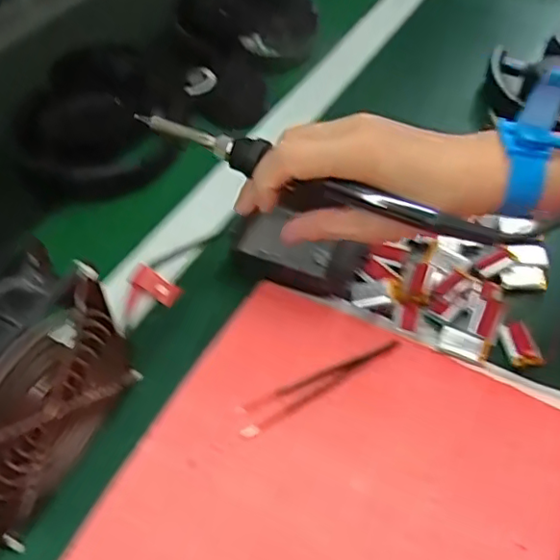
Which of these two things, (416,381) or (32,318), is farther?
(416,381)

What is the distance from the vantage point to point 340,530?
0.32 m

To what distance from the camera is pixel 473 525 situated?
325 mm

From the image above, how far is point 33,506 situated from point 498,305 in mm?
314

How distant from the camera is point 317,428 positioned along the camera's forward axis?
0.36 meters

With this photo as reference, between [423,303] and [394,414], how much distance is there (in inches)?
3.37

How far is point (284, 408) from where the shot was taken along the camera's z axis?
36.3cm

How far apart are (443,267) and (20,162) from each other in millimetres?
357

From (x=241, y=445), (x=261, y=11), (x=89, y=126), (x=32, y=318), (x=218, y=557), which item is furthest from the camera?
(x=261, y=11)

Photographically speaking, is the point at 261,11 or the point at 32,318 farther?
the point at 261,11

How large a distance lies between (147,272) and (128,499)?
0.537 ft

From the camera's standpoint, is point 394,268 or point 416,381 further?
point 394,268

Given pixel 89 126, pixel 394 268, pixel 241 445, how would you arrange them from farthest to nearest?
1. pixel 89 126
2. pixel 394 268
3. pixel 241 445

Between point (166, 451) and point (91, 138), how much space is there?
0.29 m

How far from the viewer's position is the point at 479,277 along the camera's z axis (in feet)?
1.42

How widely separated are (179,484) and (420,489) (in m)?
0.14

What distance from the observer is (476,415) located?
367 mm

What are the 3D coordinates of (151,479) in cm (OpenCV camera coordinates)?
(-7.3, 11.4, 33.6)

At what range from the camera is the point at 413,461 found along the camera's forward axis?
1.145ft

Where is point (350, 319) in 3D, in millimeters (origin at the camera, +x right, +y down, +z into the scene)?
(49, 28, 410)

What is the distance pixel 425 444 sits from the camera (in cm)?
35.6

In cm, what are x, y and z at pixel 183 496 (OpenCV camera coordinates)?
(-5.4, 12.1, 33.0)

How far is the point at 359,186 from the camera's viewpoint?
0.32 metres
